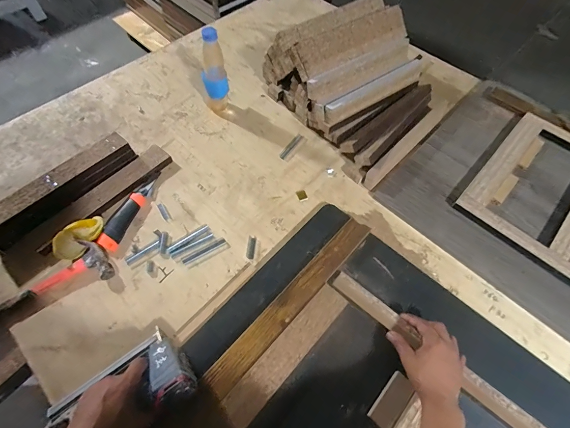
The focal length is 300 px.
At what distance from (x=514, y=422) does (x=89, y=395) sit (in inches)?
23.44

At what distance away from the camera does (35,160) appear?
69.5 centimetres

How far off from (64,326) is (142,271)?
0.149 meters

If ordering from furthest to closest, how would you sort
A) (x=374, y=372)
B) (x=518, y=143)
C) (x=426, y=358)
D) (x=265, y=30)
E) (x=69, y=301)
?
(x=265, y=30)
(x=518, y=143)
(x=69, y=301)
(x=374, y=372)
(x=426, y=358)

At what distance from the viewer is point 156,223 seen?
0.621 m

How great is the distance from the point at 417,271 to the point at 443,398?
229mm

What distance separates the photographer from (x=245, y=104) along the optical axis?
2.664 ft

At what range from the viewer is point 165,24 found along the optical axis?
212.5 cm

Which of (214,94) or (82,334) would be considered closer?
(82,334)

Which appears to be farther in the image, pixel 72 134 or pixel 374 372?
pixel 72 134

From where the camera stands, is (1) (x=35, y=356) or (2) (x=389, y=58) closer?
(1) (x=35, y=356)

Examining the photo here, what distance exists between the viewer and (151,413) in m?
0.420

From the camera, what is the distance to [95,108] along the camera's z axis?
30.82 inches

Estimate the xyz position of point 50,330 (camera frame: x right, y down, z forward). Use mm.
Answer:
(-402, 199, 519)

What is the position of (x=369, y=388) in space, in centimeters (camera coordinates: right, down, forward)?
(13.2, 27.1, 47.1)

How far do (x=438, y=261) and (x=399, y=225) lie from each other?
102 millimetres

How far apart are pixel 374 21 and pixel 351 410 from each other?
81.9cm

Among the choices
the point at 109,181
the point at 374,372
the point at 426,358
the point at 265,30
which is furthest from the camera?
the point at 265,30

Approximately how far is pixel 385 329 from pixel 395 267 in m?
0.127

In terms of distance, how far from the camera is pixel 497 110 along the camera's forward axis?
0.793m

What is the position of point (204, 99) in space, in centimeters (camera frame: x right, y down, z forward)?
(-21.6, -30.7, 80.9)

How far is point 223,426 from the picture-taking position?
0.429m

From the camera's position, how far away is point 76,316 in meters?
0.532
